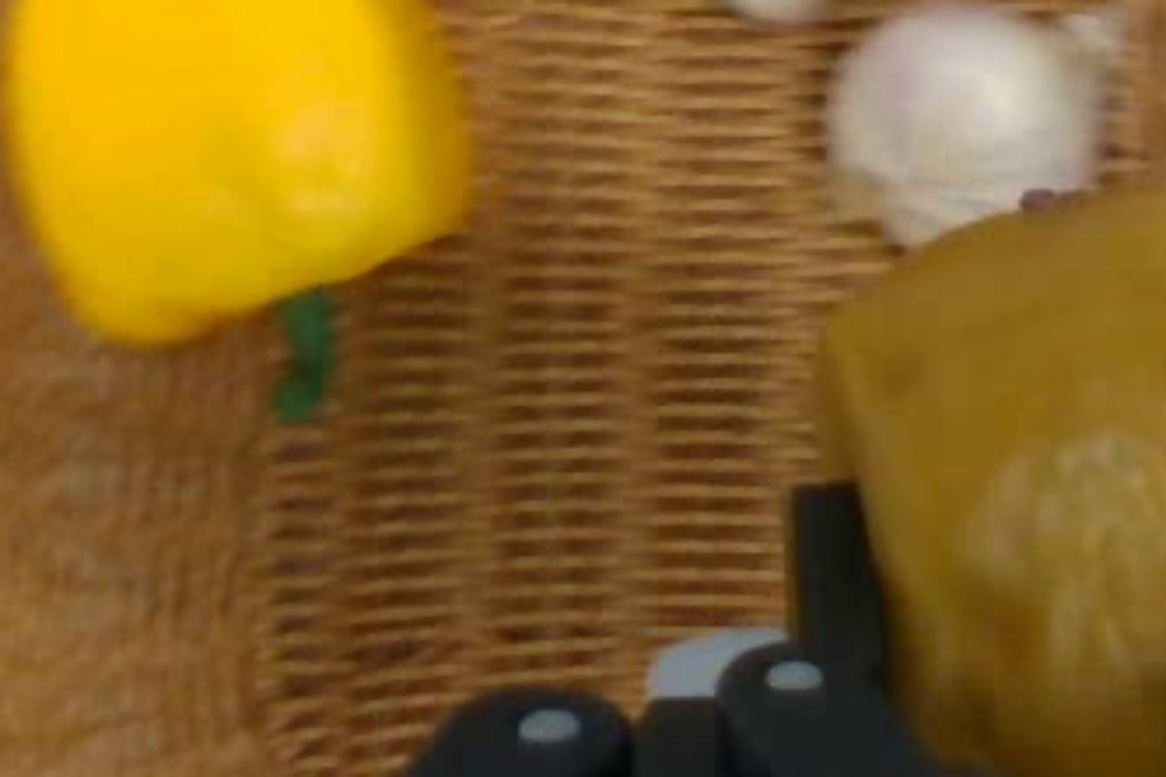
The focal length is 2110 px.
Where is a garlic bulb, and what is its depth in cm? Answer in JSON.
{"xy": [968, 99], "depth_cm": 36.0}
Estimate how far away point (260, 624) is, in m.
0.408
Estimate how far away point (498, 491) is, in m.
0.407
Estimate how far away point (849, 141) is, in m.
0.375
